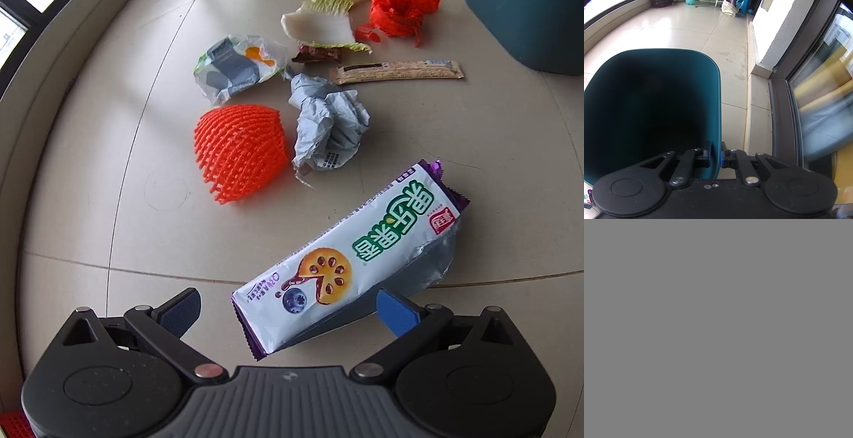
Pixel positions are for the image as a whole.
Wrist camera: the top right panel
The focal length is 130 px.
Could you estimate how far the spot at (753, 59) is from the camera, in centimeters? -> 67.0 centimeters
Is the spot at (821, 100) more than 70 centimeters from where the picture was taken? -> nope
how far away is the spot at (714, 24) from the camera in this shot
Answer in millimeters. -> 957 millimeters
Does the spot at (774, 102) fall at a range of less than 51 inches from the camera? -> yep
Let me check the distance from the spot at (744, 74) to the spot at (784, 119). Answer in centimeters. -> 34.0 centimeters
